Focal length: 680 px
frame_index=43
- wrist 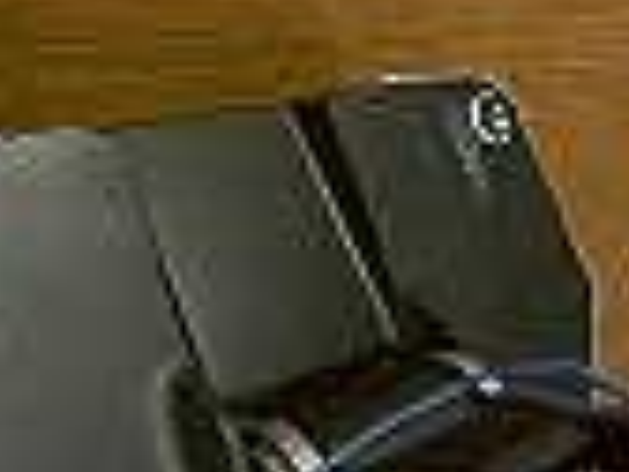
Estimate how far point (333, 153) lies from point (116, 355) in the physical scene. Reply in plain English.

About 10.6 inches, straight-line.

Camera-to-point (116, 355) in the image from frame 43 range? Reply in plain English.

Estimated at 18.3 inches.

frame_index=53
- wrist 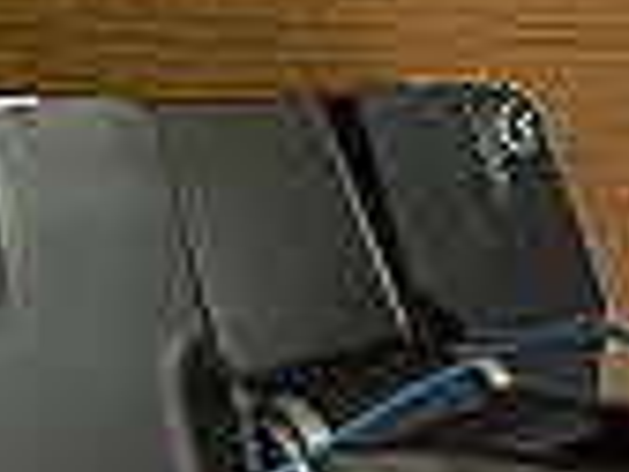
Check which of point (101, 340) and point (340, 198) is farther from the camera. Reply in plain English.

Probably point (340, 198).

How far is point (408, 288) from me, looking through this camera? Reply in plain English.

Estimated at 23.4 inches.

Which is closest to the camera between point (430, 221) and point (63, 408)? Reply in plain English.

Point (63, 408), I think.

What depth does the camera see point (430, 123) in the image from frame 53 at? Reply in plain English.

25.8 inches from the camera.

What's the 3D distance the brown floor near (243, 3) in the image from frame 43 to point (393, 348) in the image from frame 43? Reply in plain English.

About 15.9 inches, straight-line.

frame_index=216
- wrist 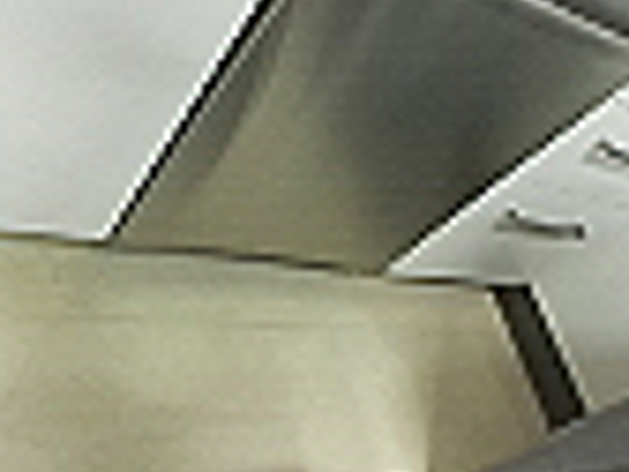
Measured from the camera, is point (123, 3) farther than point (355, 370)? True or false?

false

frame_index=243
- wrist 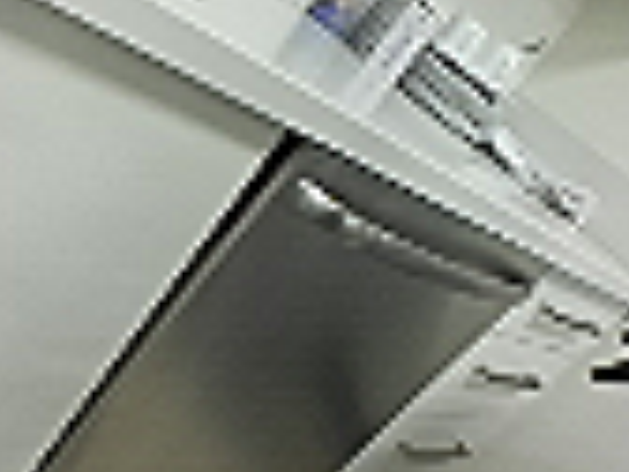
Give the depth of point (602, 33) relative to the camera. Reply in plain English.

The camera is 67.1 inches from point (602, 33).

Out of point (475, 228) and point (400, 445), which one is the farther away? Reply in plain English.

Looks like point (400, 445).

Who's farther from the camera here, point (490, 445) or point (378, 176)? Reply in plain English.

Point (490, 445), I'd say.

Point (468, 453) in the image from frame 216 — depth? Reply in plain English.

Close to 57.3 inches.

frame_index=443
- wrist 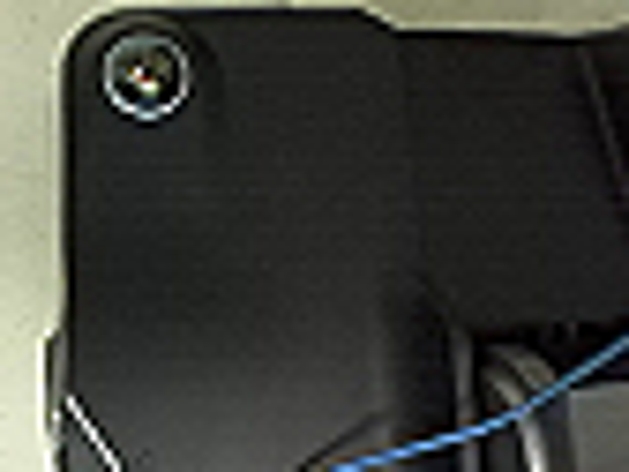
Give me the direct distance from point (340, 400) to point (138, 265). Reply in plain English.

Somewhere around 5.8 inches.

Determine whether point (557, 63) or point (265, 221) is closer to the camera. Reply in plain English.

The nearer one is point (265, 221).

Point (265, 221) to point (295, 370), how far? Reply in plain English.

Just about 3.8 inches.

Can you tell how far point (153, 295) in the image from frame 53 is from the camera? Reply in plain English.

Somewhere near 18.9 inches.

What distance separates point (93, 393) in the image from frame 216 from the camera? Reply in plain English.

I'd say 41.9 inches.

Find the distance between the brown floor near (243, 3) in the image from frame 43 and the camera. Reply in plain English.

The brown floor near (243, 3) in the image from frame 43 sits about 29.0 inches away.

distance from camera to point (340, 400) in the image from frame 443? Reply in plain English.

It's roughly 16.0 inches from the lens.

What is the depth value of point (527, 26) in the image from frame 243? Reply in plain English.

About 66.3 inches.

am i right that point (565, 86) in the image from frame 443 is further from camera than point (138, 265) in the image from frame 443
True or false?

true

